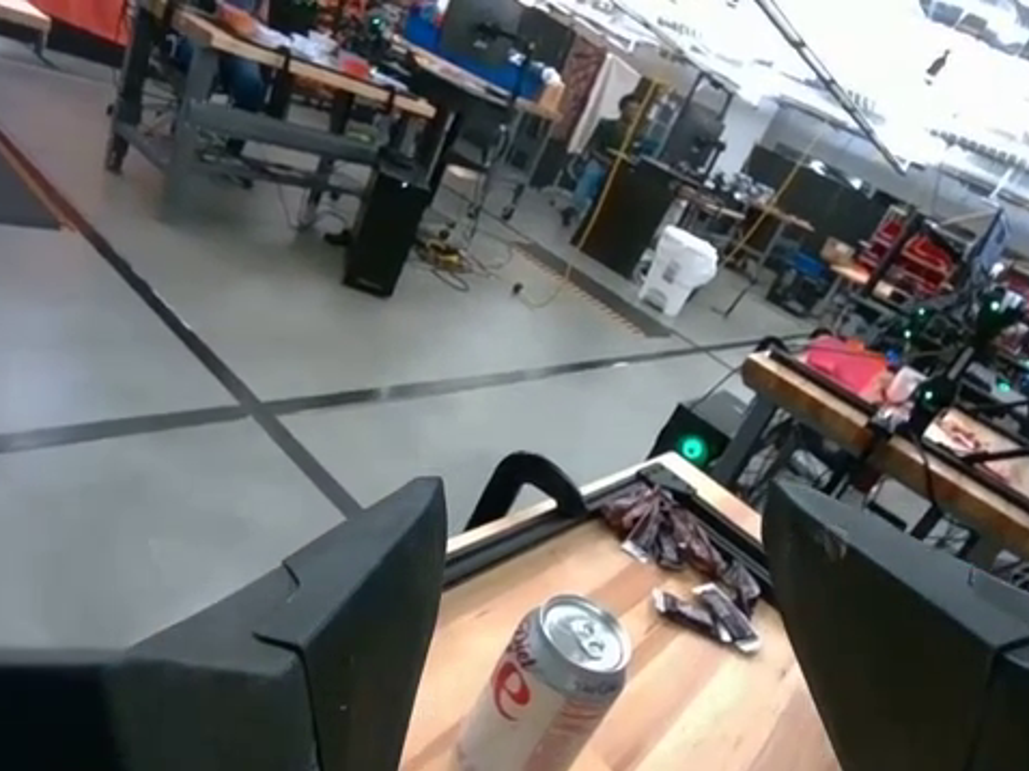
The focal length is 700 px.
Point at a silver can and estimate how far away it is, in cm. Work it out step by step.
Location: (556, 679)
Edges: (493, 668), (597, 727)
Size in the image = √((597 - 493)² + (727 - 668)²) = 120 px
Actual size ≈ 6.2 cm
Distance from the camera = focal length · actual size / size in the image = 700 · 6.2 / 120 = 36.2 cm
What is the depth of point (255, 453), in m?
2.019
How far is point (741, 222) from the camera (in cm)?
602.6
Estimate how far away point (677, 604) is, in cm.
64.5
